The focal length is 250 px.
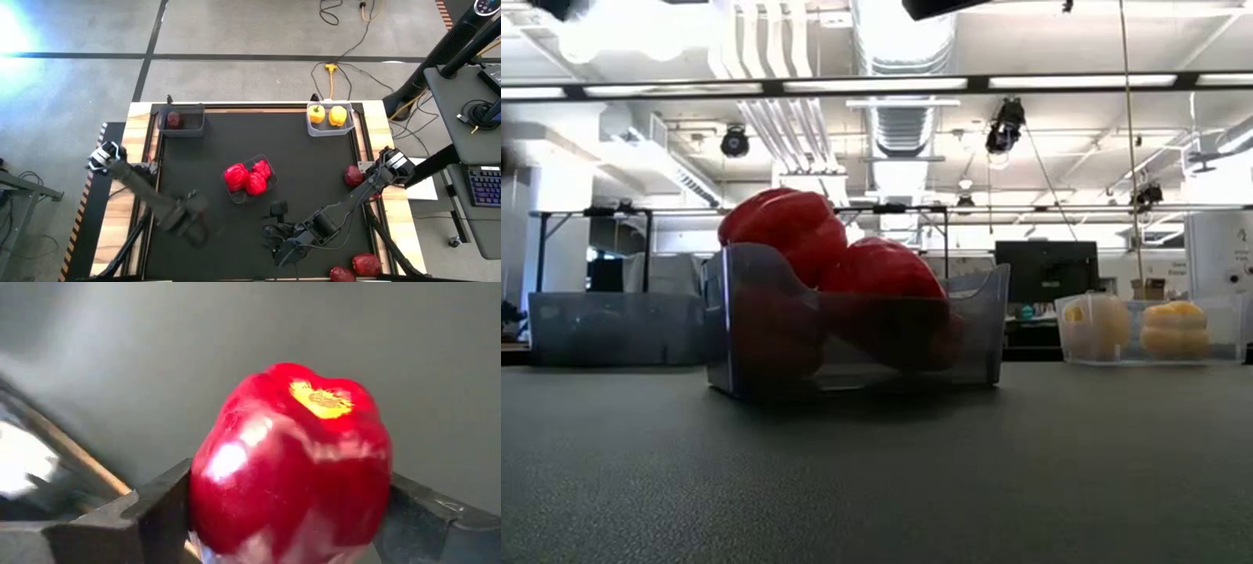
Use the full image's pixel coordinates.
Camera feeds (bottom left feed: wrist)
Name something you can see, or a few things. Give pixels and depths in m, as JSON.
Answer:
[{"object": "glossy red fruit", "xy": [291, 464], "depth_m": 0.063}]

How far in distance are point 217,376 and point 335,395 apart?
6.38 inches

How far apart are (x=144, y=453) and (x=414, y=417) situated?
0.251 metres

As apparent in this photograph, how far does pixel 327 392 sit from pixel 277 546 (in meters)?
0.047

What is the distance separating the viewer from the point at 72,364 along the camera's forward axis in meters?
0.251

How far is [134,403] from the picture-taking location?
24.8 cm

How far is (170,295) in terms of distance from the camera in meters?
0.216

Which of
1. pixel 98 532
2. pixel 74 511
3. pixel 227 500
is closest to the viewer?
pixel 98 532

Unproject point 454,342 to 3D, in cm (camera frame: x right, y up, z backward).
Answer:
(14.9, 6.1, -18.5)

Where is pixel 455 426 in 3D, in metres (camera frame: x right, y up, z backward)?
(0.160, -0.001, -0.199)

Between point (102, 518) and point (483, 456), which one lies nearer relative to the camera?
point (102, 518)

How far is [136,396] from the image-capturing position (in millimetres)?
246

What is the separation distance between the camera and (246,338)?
0.698 ft

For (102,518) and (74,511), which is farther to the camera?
(74,511)

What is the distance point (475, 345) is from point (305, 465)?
204 millimetres

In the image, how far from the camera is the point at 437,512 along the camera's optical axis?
0.203ft

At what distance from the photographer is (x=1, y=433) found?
0.234m

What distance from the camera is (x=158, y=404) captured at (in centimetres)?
24.3
